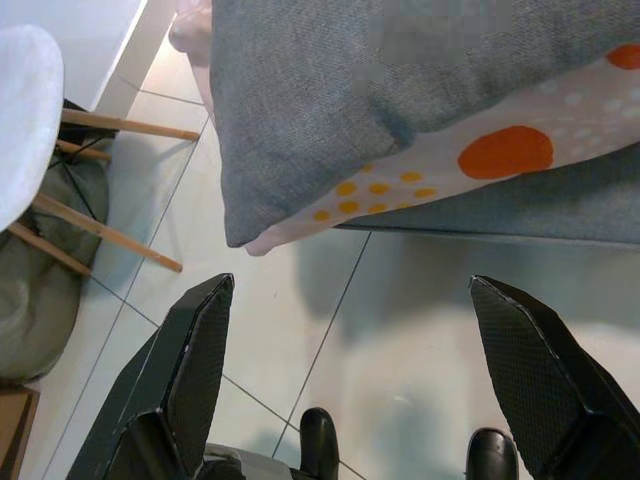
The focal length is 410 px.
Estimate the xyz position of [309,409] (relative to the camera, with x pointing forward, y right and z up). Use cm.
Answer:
(76.9, -1.3, -34.2)

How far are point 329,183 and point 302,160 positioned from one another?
2.2 centimetres

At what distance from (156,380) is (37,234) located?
4.027 feet

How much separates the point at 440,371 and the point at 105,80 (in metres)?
1.238

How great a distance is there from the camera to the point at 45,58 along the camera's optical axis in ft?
2.462

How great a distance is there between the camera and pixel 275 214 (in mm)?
221

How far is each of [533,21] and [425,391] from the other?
64.5cm

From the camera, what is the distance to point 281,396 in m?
0.815

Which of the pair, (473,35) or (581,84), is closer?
(473,35)

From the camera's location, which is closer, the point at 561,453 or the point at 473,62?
the point at 561,453

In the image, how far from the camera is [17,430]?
117.6 cm

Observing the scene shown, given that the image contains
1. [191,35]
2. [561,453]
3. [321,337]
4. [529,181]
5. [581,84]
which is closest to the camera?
[561,453]

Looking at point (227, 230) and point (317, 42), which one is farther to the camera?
point (227, 230)

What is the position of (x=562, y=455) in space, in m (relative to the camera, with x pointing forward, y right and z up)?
(0.072, 0.045, -0.041)

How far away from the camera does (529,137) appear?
0.258 m

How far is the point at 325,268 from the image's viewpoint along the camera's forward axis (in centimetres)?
84.2

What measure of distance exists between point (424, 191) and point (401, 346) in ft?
1.581

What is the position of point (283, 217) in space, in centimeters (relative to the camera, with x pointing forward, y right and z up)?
(22.7, -1.9, 0.8)

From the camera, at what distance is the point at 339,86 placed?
0.168 metres

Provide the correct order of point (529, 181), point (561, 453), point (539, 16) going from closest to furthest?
point (561, 453) < point (539, 16) < point (529, 181)

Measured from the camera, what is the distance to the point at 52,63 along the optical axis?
2.449 ft

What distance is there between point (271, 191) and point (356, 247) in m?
0.627

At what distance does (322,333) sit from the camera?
0.807 meters
